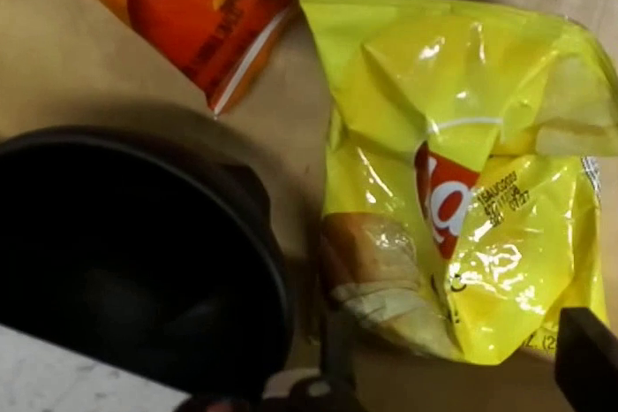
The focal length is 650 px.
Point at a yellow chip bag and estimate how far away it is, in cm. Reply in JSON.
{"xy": [480, 101], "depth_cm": 19.4}
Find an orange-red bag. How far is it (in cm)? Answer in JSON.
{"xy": [210, 14], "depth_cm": 19.1}
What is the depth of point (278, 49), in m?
0.224
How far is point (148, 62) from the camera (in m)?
0.233
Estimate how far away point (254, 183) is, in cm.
24.4
